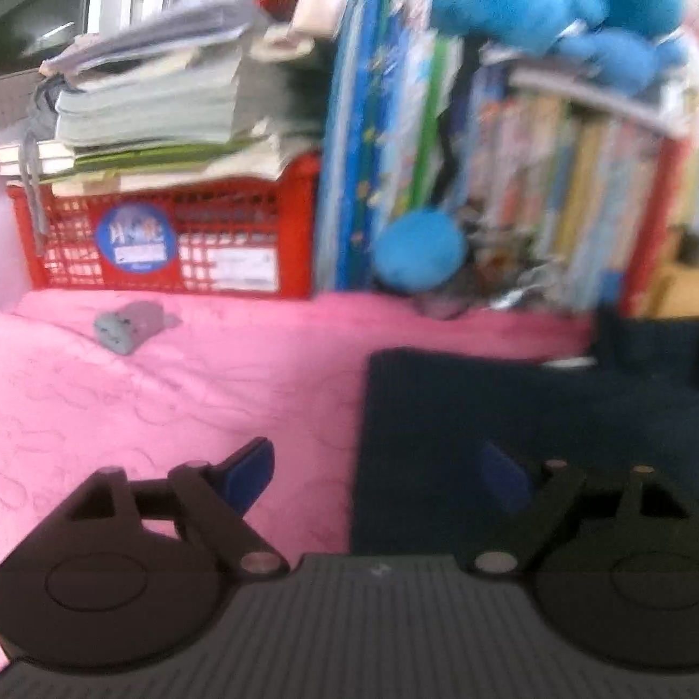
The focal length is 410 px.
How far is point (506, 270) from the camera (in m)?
0.39
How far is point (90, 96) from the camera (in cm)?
23.0
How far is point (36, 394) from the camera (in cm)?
23.4
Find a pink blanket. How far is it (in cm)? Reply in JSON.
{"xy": [165, 387], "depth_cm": 26.3}
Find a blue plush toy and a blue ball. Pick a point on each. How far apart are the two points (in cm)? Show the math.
Blue plush toy: at (568, 32), depth ≈ 26.8 cm
Blue ball: at (418, 249), depth ≈ 32.8 cm
Gap across the image ≈ 27.1 cm
Depth gap = 32.8 − 26.8 = 6.0 cm
Straight-line distance = √(gap across the image² + depth gap²) = √(27.1² + 6.0²) = 27.8 cm
